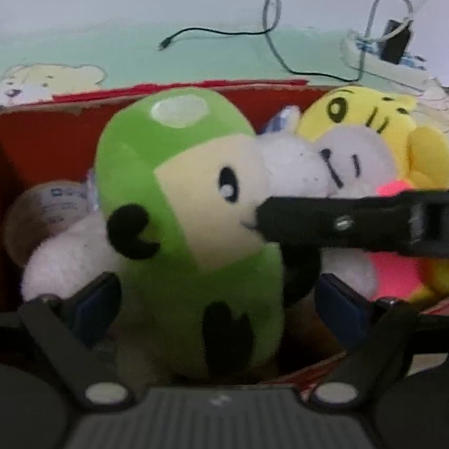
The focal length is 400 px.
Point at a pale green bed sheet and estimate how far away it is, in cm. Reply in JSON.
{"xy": [211, 55], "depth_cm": 56.1}
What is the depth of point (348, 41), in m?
0.632
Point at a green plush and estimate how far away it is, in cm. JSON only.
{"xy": [189, 213], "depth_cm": 14.0}
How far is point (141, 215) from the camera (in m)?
0.138
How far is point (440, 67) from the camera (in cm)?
91.5
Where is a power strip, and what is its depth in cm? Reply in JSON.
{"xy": [383, 68], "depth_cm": 61.6}
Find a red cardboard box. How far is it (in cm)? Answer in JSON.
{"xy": [1, 160], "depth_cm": 23.7}
